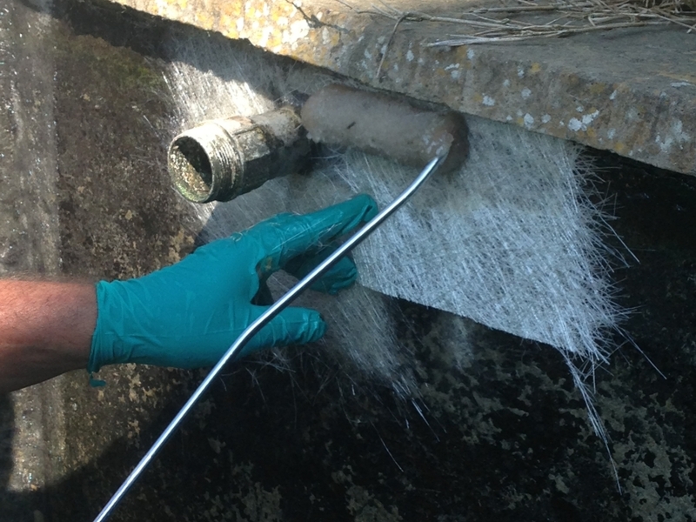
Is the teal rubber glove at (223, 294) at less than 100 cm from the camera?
yes

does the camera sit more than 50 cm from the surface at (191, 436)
yes

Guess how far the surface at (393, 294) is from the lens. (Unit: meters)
The surface at (393, 294) sits 0.742 m from the camera.

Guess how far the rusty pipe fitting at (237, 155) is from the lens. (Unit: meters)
In this image, the depth of the rusty pipe fitting at (237, 155) is roughly 0.692 m.

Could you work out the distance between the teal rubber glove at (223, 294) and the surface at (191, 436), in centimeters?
Measured in 3D, the distance from the teal rubber glove at (223, 294) to the surface at (191, 436) is 20.6 cm.

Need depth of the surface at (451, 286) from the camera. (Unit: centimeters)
Measured from the camera, the surface at (451, 286) is 71.0 cm away.

